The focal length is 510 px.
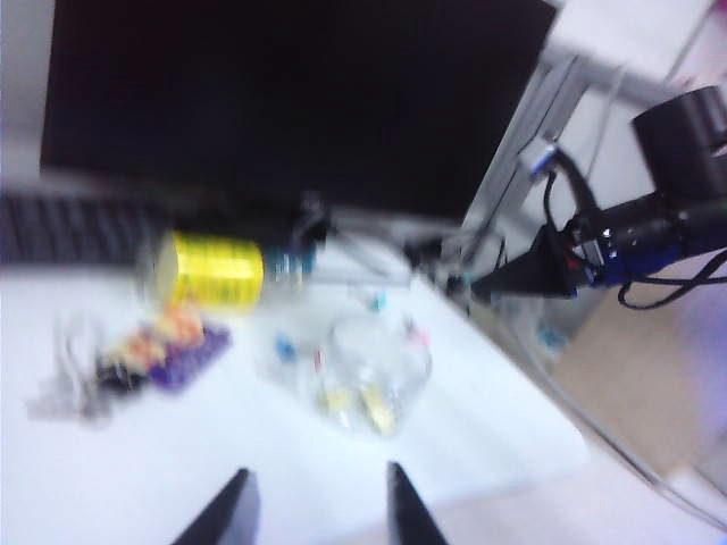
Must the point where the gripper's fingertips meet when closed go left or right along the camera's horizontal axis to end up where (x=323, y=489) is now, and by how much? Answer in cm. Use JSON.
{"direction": "left", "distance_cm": 2.8}

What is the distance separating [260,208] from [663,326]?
53.9 centimetres

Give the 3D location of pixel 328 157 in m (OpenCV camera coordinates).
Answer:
(-0.052, -0.136, 0.600)

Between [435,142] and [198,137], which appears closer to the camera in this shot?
[198,137]

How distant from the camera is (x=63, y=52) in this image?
16.30 inches

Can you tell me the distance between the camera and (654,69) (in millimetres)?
1006

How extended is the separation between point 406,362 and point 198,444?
0.25 meters

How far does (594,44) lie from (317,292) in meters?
0.69

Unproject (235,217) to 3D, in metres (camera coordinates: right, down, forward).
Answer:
(-0.172, -0.071, 0.647)

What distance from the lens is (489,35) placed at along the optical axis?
2.004 feet

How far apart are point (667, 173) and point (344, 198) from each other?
37.0 cm

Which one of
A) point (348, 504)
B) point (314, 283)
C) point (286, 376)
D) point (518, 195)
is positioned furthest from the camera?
point (518, 195)

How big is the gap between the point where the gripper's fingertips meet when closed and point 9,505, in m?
0.29

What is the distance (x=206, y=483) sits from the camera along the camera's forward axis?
0.35 metres

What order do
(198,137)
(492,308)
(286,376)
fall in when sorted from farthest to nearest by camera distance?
(492,308) → (198,137) → (286,376)

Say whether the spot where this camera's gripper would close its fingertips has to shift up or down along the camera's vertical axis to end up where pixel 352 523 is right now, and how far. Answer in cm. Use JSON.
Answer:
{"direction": "down", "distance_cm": 14.1}

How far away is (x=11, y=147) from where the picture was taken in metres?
0.51

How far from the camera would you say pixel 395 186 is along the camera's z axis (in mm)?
683

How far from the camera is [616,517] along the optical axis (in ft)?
1.91

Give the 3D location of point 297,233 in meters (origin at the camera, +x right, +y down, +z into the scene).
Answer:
(-0.101, -0.054, 0.680)

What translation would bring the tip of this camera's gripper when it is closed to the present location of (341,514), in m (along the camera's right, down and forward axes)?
(-0.014, 0.136, 0.278)

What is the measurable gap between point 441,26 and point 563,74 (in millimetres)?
388

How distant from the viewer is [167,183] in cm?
52.3

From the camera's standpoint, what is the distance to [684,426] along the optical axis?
63.7 centimetres

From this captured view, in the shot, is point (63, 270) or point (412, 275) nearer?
point (63, 270)

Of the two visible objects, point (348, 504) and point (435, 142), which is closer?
point (348, 504)

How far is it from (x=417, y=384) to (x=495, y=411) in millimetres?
94
